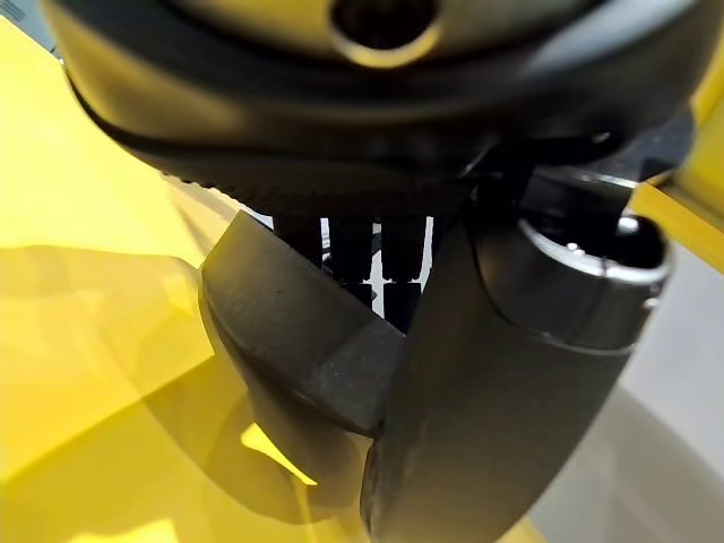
How far off is point (662, 162) from whoever took this picture? Tell me briefly.
Point (662, 162) sits about 5.5 centimeters away.
How far away from the viewer does point (456, 277) sit? Tell me briefly.
It's 5.9 centimeters away.
Depth to point (490, 417), please. Tell me briefly.
6.4 centimeters or so.
From where this photo was taken, how far away is point (456, 342)? Tell me briefly.
That's 6.1 centimeters.
